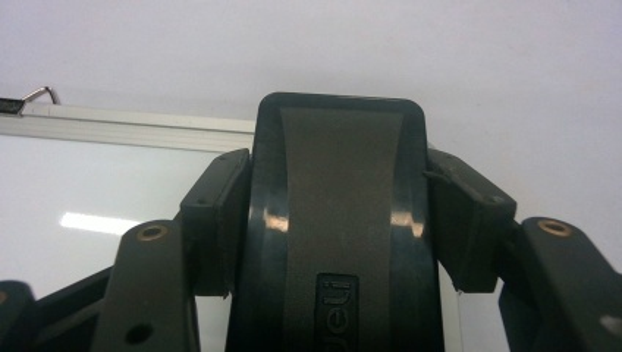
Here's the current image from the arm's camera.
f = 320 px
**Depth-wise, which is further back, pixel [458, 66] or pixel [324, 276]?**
pixel [458, 66]

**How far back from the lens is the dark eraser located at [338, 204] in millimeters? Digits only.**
84

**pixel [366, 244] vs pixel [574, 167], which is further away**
pixel [574, 167]

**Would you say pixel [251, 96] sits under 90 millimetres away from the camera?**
no

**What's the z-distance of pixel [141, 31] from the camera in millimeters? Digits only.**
190

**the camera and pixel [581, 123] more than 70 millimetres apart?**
yes

